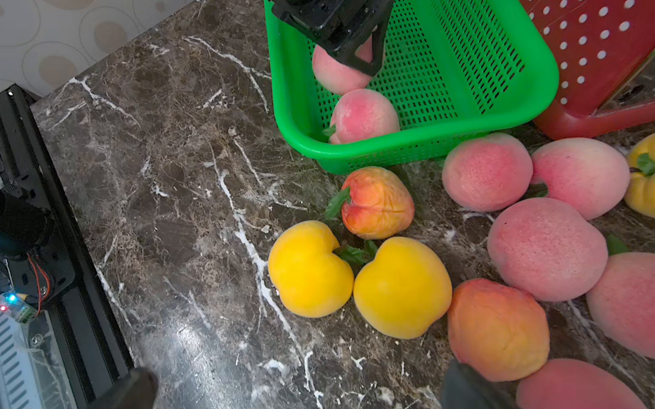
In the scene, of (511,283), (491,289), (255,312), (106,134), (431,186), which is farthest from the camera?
(106,134)

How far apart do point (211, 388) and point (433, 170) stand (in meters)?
0.329

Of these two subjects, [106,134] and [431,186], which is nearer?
[431,186]

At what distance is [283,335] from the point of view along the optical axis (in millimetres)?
305

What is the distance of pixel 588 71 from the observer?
0.984ft

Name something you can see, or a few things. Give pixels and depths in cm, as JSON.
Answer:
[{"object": "red toaster", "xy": [618, 35], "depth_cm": 27.3}, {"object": "marble table", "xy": [176, 176], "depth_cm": 39.0}]

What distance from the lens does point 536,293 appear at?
269 millimetres

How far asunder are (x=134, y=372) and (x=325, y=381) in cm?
24.0

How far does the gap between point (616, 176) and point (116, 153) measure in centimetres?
57.2

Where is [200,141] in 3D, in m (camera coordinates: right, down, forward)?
(-0.180, -0.082, 0.410)

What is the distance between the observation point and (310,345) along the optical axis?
0.300m

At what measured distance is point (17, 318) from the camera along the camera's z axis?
11.57 inches

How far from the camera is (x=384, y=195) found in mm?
288

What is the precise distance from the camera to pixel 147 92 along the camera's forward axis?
0.457 meters

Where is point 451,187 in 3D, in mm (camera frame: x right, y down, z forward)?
(125, -16, 322)

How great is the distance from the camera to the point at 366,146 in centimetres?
27.4

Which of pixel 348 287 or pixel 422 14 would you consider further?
pixel 422 14

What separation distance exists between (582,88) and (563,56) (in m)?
0.034
